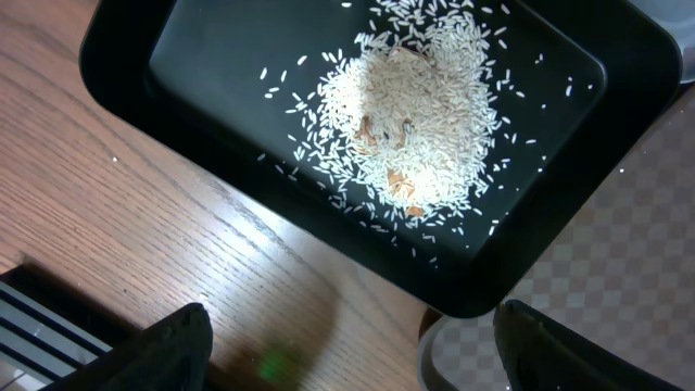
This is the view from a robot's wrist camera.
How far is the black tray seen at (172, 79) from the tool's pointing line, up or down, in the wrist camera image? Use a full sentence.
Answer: For the arm to point straight at the black tray, its up/down shift in the gripper's own frame is 4.1 cm up.
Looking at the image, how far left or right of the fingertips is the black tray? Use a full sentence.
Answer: The left-right offset of the black tray with respect to the end effector is 11.1 cm to the left.
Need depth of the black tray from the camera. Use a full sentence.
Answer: The camera is separated from the black tray by 22.0 cm.
